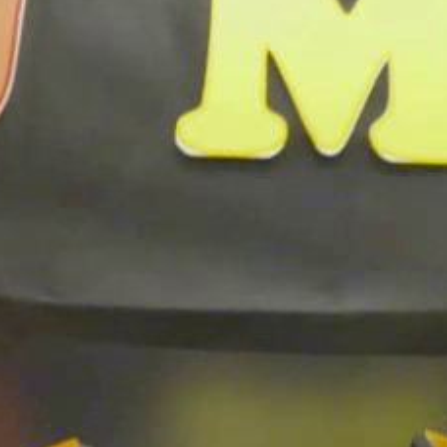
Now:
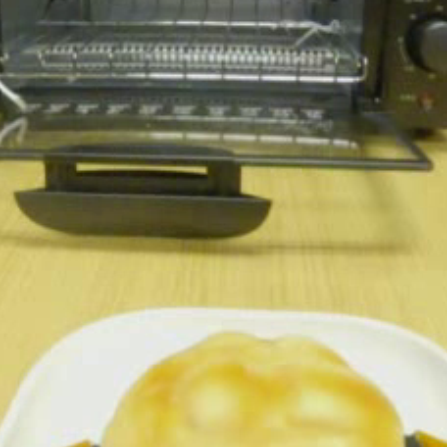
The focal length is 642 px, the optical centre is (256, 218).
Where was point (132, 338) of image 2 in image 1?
out of view
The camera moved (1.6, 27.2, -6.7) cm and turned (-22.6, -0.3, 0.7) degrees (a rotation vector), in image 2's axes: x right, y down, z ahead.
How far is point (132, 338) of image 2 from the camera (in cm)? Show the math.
In image 1: out of view, so can't triangulate
Depth: about 22.1 cm
